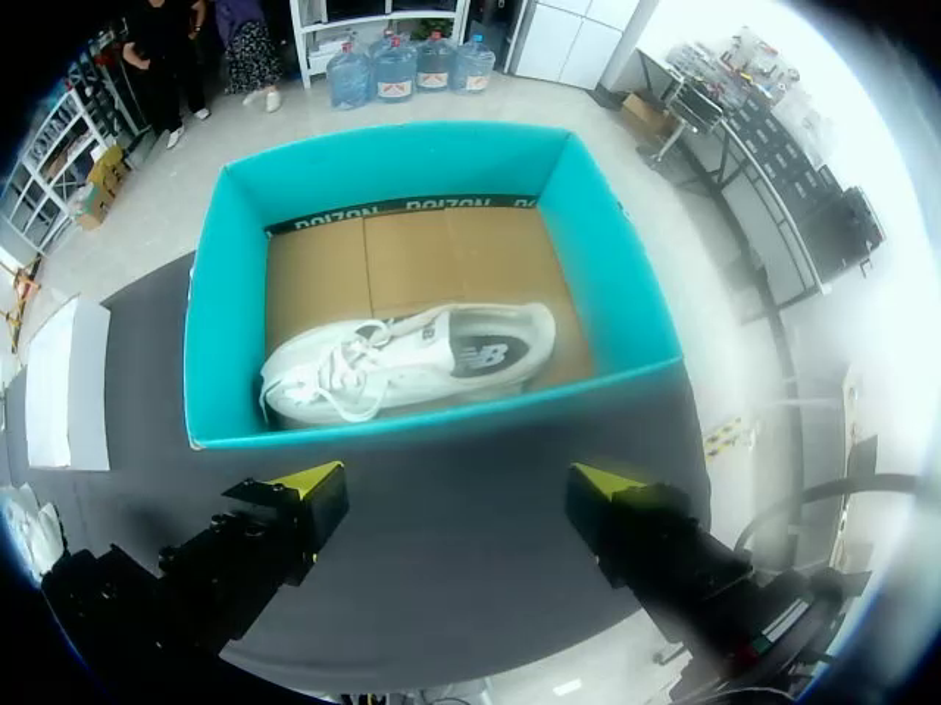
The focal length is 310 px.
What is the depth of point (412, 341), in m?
0.243
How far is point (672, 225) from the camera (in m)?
1.547
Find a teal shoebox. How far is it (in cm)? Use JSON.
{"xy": [360, 172], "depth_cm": 29.7}
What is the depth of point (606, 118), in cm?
178.4
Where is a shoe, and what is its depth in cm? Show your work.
Location: (347, 370)
Opposite edges: (400, 321), (414, 402)
Size in pixels = √((414 − 400)² + (402 − 321)²) = 82 px
True size ≈ 6.8 cm
Distance = focal length × true size ÷ size in pixels = 310 × 6.8 ÷ 82 = 25.7 cm
